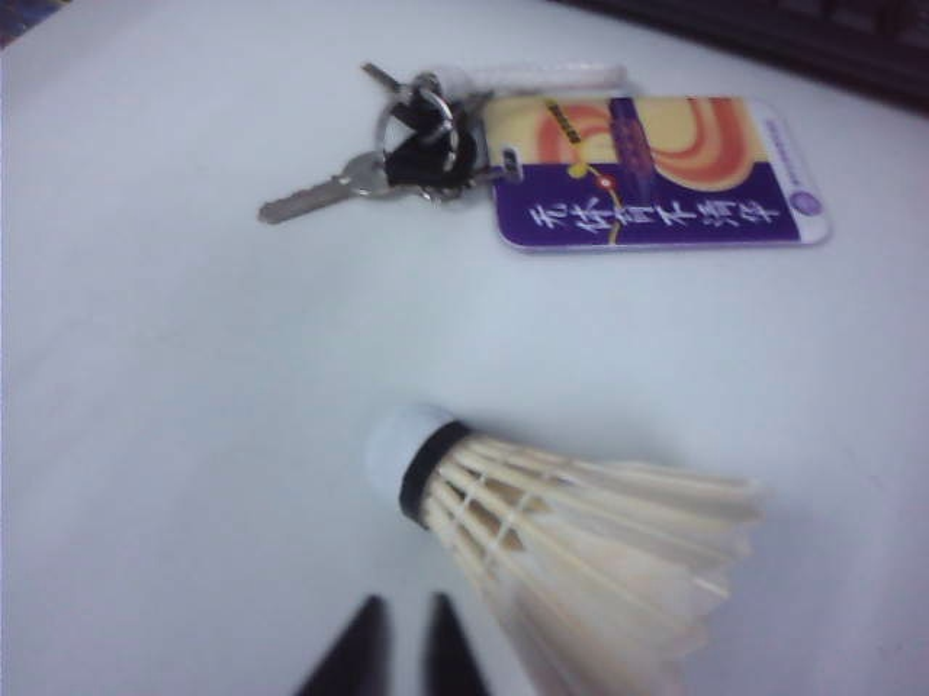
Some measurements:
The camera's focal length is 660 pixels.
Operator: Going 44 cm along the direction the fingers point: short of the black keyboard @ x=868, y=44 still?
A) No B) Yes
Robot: A) No
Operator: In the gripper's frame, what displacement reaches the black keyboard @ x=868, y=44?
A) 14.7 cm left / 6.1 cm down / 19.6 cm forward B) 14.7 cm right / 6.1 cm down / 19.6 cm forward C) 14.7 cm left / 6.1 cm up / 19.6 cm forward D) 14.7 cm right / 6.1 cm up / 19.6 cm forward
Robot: D) 14.7 cm right / 6.1 cm up / 19.6 cm forward
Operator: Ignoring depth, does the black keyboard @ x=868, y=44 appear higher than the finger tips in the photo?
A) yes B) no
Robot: A) yes
